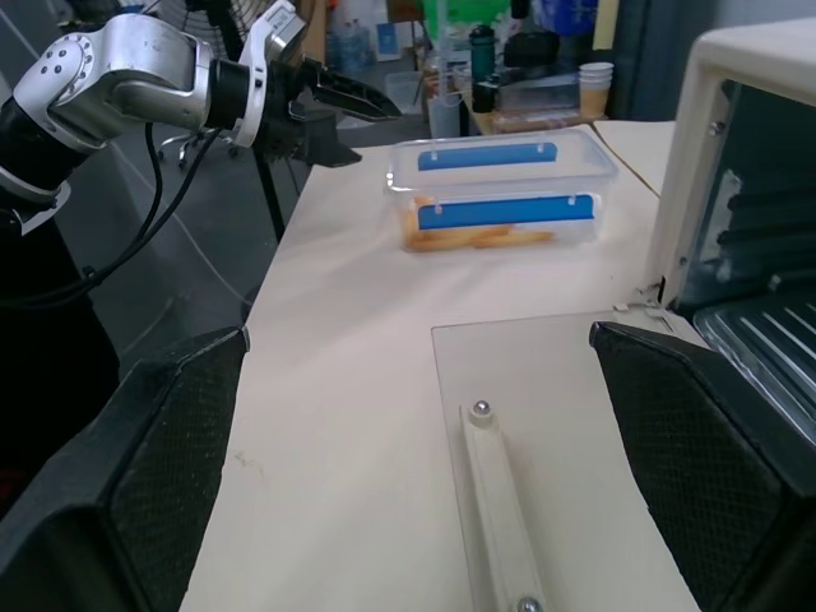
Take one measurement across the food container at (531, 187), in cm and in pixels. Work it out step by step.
Real size ≈ 18.3 cm
Edges: (389, 198), (608, 182)
Apparent size = √((608 - 389)² + (198 - 182)²) = 220 px
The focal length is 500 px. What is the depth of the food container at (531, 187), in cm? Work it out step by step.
Depth = focal length × real size / apparent size = 500 × 18.3 / 220 = 41.6 cm
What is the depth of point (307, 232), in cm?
51.3
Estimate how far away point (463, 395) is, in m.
0.306
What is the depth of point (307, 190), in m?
0.601
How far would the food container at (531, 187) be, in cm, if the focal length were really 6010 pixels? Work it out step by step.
Depth = focal length × real size / apparent size = 6010 × 18.3 / 220 = 499.9 cm
